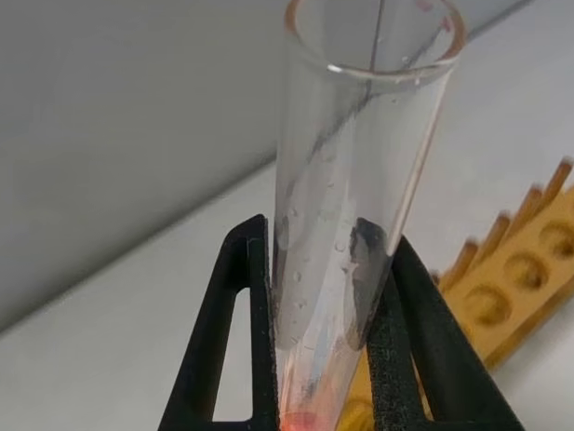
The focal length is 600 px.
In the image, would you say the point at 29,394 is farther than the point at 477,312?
Yes

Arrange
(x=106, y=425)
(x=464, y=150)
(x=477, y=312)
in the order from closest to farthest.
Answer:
(x=477, y=312) < (x=106, y=425) < (x=464, y=150)

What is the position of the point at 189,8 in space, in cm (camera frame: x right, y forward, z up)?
(-5.3, 33.1, 11.2)

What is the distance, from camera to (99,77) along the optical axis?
318 millimetres

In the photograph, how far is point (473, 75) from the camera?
1.736ft

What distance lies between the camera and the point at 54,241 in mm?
370

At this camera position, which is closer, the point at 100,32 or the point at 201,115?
the point at 100,32

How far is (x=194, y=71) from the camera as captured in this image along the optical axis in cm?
36.2

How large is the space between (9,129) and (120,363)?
0.506 ft

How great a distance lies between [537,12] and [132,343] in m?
0.48

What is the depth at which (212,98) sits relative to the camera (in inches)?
15.20

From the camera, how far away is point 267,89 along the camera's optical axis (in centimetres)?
41.6

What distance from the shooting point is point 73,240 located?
38.2 centimetres

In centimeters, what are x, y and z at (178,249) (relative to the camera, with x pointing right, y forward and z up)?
(-7.7, 41.8, -2.4)

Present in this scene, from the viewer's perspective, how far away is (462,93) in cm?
51.6

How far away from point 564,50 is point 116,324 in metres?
0.45

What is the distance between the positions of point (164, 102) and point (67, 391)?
18.4 centimetres

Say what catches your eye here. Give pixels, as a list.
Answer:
- tube [356,169]
